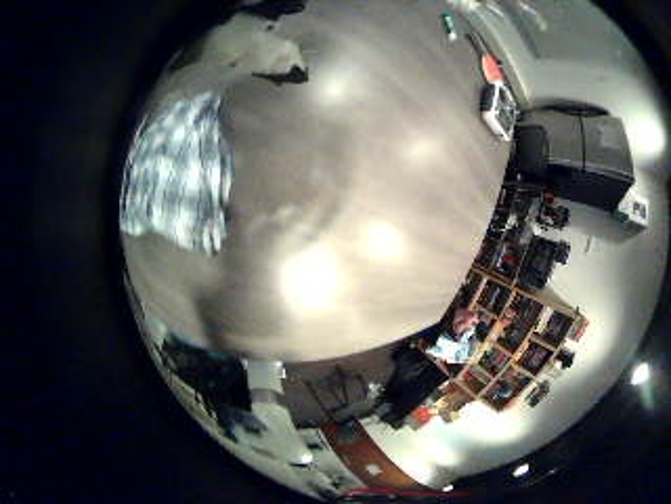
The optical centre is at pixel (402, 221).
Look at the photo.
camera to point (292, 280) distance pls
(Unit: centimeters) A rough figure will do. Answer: 21 centimeters
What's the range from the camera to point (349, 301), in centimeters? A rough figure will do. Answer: 28 centimeters
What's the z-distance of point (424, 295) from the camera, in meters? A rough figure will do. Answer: 0.41 meters
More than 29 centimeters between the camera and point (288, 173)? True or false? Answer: False
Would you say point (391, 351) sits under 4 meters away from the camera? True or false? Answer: True
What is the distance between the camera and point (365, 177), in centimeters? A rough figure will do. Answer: 24 centimeters
